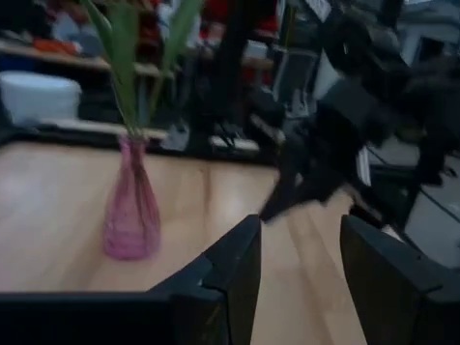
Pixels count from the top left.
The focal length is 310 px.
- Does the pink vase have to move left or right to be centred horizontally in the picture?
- Right
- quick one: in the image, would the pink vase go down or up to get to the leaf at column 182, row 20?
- Up
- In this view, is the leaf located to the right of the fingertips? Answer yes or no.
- No
